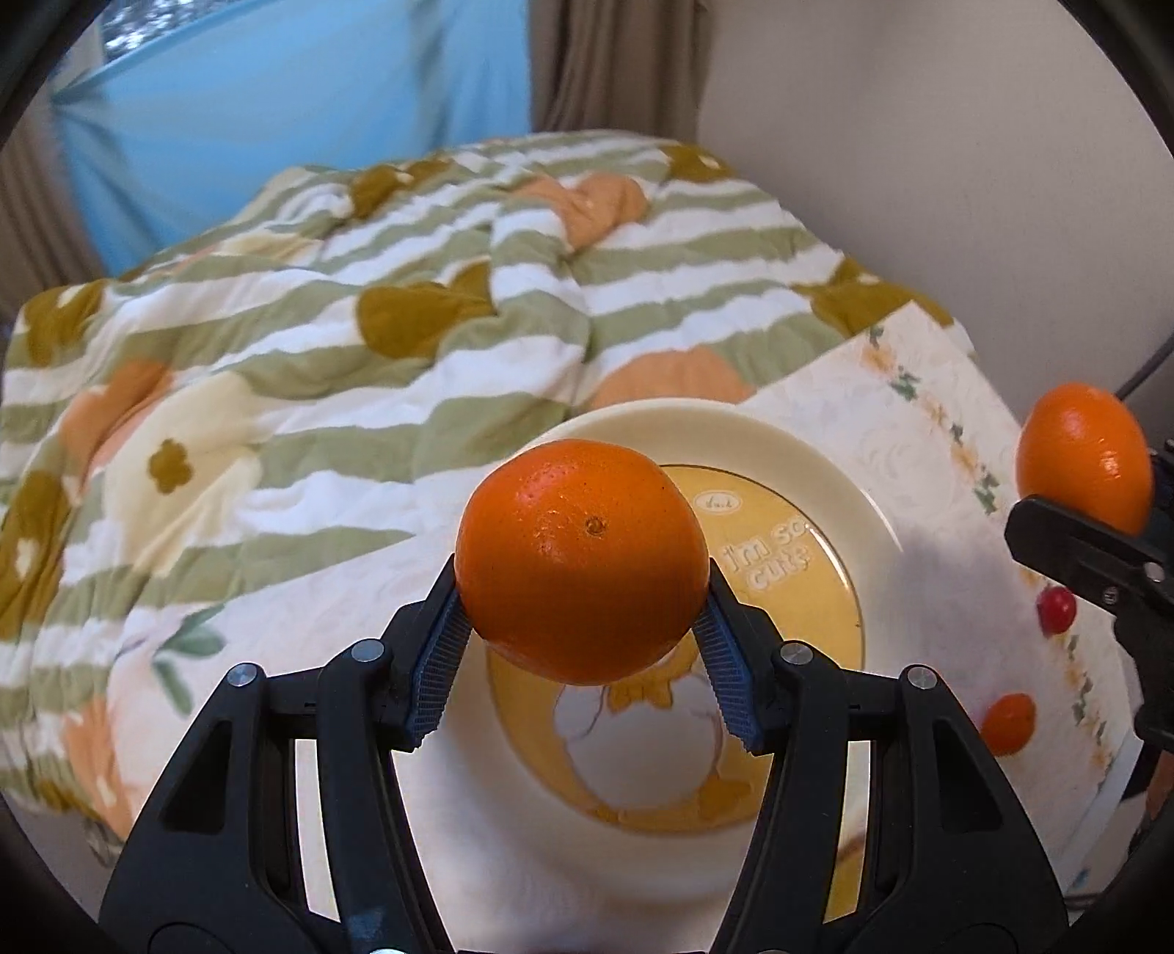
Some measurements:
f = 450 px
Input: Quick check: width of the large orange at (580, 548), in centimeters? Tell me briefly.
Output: Just about 5.2 cm.
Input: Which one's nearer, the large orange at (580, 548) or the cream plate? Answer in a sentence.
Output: The large orange is nearer the lens.
